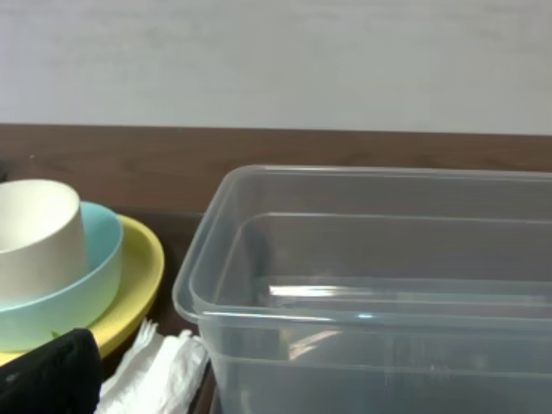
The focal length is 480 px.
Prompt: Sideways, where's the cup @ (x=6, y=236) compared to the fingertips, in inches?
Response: Roughly 8.7 in to the left for the cup @ (x=6, y=236).

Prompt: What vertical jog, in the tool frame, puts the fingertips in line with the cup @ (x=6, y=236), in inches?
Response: The gripper's vertical error to the cup @ (x=6, y=236), expressed in its own frame, is 3.4 in down.

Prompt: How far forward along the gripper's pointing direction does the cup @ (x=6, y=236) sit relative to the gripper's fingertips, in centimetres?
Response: 21.0 cm from the fingertips.

